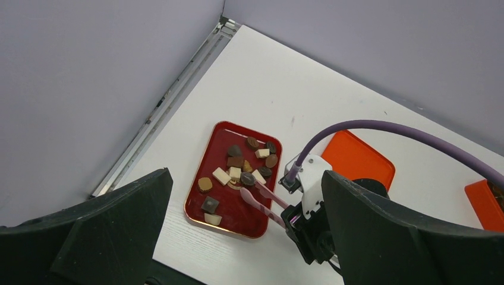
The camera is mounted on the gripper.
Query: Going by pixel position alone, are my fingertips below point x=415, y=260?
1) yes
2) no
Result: 2
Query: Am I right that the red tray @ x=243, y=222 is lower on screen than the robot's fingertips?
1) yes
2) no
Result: 1
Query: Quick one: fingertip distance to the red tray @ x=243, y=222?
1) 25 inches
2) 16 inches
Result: 2
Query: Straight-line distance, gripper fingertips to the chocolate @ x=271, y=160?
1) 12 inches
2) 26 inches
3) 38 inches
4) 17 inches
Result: 4
